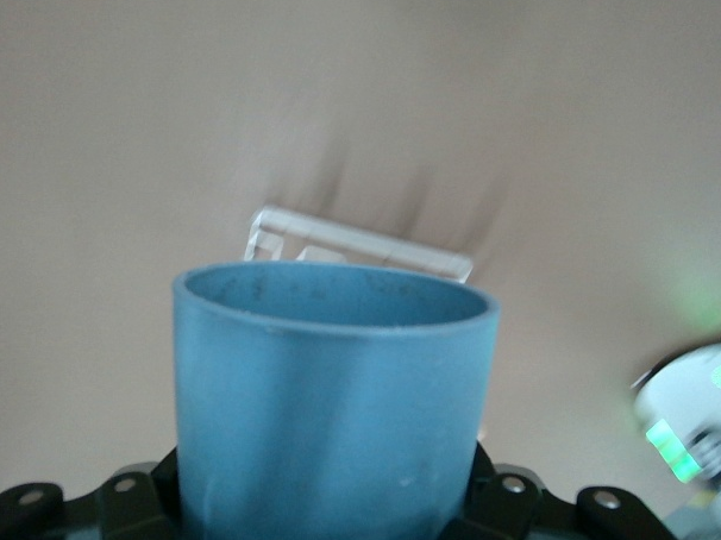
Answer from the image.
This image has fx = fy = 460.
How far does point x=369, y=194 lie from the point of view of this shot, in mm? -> Around 451 mm.
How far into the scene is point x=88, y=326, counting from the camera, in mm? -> Around 564 mm.
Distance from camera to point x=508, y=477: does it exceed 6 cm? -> Yes.
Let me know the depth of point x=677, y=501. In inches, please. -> I'd estimate 30.0 in.
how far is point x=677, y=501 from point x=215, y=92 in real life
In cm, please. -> 92.5 cm or so.
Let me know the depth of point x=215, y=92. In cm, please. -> It's roughly 39.8 cm from the lens.
